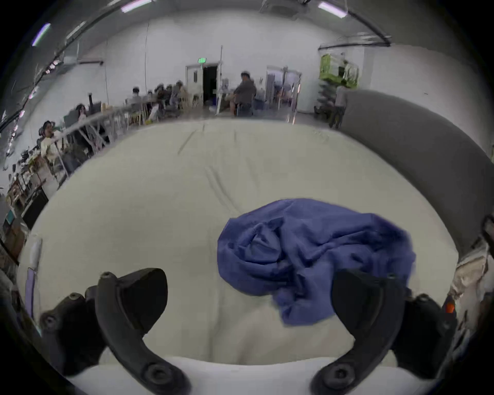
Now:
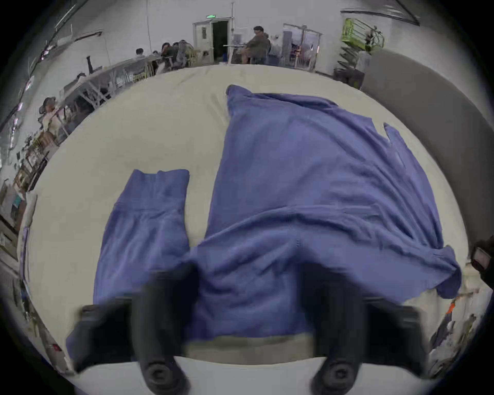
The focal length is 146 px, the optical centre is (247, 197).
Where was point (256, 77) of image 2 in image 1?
[249, 142]
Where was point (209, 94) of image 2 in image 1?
[212, 170]
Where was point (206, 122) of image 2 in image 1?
[217, 211]
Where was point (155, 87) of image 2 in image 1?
[154, 143]
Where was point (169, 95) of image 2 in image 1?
[174, 164]
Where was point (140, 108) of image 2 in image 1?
[147, 177]
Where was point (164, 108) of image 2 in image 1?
[173, 184]
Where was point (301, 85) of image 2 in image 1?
[289, 147]
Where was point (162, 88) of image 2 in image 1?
[164, 150]
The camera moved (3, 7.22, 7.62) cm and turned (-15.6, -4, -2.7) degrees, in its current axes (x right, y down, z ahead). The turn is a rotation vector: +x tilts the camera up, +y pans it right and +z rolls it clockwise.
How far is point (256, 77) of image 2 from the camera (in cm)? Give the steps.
Match in image 1: (249, 142)
Lens distortion: too large to triangulate
Depth ≈ 45.0 cm
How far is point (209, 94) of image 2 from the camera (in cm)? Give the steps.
Match in image 1: (212, 170)
Lens distortion: too large to triangulate
Depth ≈ 31.1 cm
